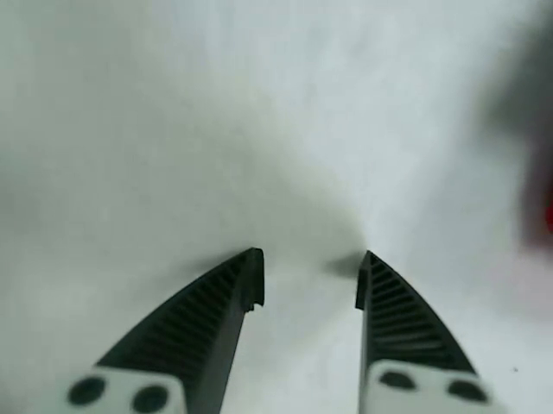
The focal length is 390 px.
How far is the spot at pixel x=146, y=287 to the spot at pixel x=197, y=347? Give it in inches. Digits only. 1.5
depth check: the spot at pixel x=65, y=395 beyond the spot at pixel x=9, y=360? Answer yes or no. No
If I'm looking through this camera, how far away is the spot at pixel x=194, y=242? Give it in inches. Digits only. 4.6
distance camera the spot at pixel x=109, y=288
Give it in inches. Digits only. 4.7
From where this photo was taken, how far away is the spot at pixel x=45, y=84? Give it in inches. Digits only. 4.1
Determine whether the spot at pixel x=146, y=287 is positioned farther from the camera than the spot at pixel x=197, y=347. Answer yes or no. Yes
